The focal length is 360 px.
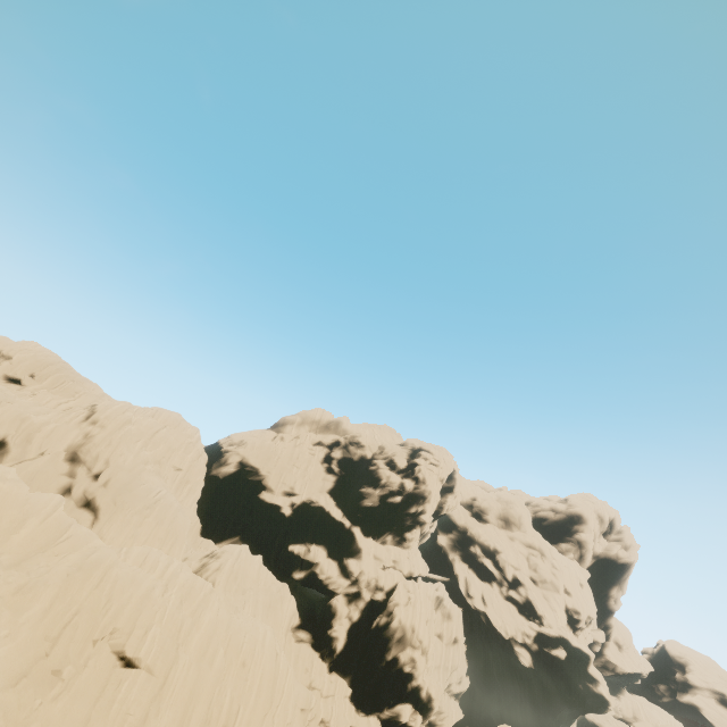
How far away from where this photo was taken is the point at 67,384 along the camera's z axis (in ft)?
139

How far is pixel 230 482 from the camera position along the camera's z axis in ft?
176

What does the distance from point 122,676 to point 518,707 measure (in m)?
54.3

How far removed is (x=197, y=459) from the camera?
170ft

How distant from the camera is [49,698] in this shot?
53.1 ft

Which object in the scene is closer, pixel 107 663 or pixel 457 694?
pixel 107 663

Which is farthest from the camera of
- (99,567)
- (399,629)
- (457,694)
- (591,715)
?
(591,715)

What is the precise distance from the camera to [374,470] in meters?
58.7

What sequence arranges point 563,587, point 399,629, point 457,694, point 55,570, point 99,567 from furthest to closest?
point 563,587 → point 457,694 → point 399,629 → point 99,567 → point 55,570

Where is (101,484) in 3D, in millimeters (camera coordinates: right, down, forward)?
(-23568, 10889, 32719)

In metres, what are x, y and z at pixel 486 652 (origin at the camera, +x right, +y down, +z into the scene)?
(18.01, 42.25, 53.12)

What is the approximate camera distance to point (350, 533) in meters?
51.5

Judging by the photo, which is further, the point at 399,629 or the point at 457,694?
the point at 457,694

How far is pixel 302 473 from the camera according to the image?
5847 cm

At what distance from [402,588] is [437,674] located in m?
12.4

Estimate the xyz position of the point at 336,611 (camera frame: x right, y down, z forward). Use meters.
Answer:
(-3.21, 29.81, 43.66)

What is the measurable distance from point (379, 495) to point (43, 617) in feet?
139

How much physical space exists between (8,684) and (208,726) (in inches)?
616

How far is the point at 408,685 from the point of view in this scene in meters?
42.7

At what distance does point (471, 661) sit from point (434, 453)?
96.3ft

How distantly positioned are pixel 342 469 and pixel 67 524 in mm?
42941

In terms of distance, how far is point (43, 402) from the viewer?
37594mm

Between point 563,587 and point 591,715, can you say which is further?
point 591,715
